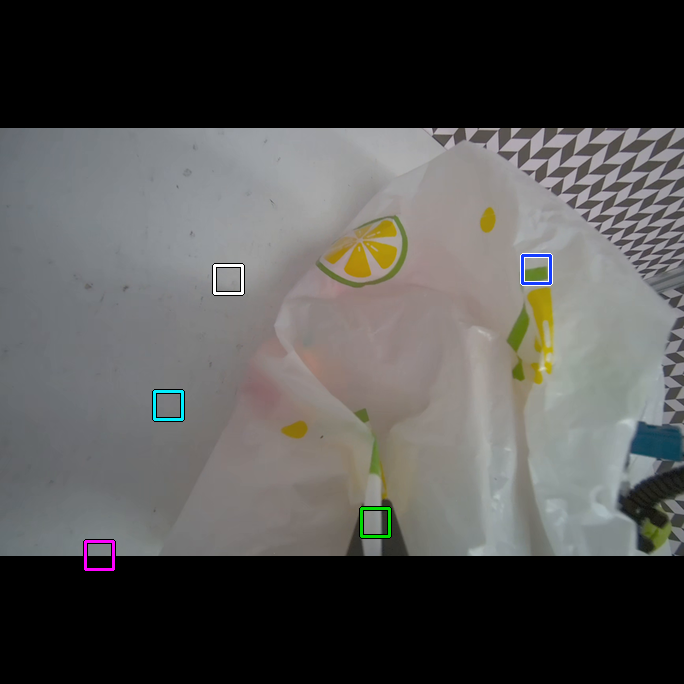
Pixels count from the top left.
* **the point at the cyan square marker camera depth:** 161 mm.
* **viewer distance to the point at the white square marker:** 195 mm.
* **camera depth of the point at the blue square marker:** 114 mm.
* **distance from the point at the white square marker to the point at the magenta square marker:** 154 mm.
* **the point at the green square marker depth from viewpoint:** 74 mm.
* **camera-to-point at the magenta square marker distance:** 132 mm.
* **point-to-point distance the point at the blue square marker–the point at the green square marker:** 118 mm.
